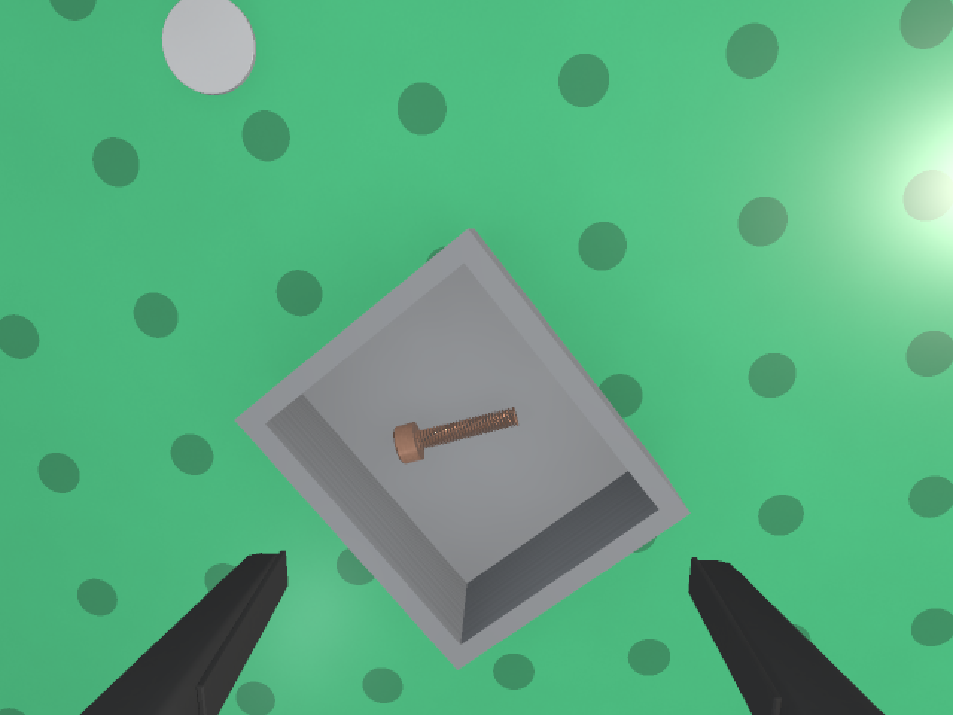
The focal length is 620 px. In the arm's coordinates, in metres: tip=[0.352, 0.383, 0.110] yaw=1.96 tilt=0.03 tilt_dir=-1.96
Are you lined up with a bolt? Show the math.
Bolt: pixel (444, 434)
Spot straight below the gripper: (494, 425)
Error right in the picture ≈ -0.014 m
Error up in the picture ≈ -0.001 m
Picture right, in the arm's axes = (cos(yaw), sin(yaw)) = (cos(1.96), sin(1.96)) = (-0.379, 0.925)
Picture up, in the arm's axes = (-sin(yaw), cos(yaw)) = (-0.925, -0.379)
Move = error right × picture right + error up × picture up = -0.014 × (-0.379, 0.925) + (-0.001) × (-0.925, -0.379) = (0.006, -0.013) m
Target = tip + move = (0.352, 0.383) + (0.006, -0.013) = (0.358, 0.370) m
Distance to move = √(0.006² + (-0.013)²) = 0.014 m
Lined up (within 0.02 m)? 0.014 < 0.02, so yes
